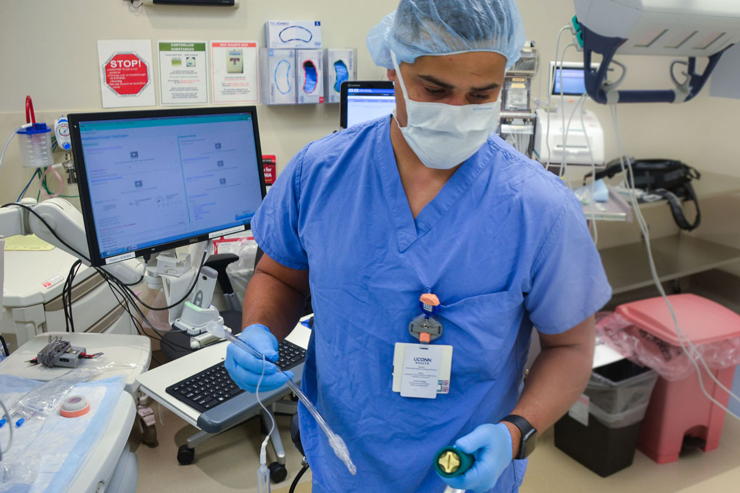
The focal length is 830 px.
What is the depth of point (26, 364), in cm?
186.0
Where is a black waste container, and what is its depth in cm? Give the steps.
Location: (608, 418)
Edges: (584, 464), (636, 365)
Size in pixels = sqrt((636 - 584)^2 + (464 - 365)^2) = 112 px
Actual size: about 35.8 cm
Depth = focal length * actual size / size in pixels = 830 * 35.8 / 112 = 265.3 cm
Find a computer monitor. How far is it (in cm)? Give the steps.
Location: (165, 177)
Edges: (81, 193), (261, 158)
Size in pixels = sqrt((261 - 81)^2 + (193 - 158)^2) = 183 px
Actual size: about 43.4 cm
Depth = focal length * actual size / size in pixels = 830 * 43.4 / 183 = 196.8 cm
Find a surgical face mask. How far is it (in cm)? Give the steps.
Location: (446, 128)
Edges: (396, 119), (488, 135)
Size in pixels = sqrt((488 - 396)^2 + (135 - 119)^2) = 93 px
Actual size: about 16.6 cm
Depth = focal length * actual size / size in pixels = 830 * 16.6 / 93 = 148.2 cm
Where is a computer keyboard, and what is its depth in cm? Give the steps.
Location: (222, 384)
Edges: (175, 397), (304, 351)
Size in pixels = sqrt((304 - 175)^2 + (397 - 351)^2) = 137 px
Actual size: about 32.4 cm
Depth = focal length * actual size / size in pixels = 830 * 32.4 / 137 = 196.3 cm
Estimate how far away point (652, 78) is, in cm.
377.8
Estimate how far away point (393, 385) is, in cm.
147.2
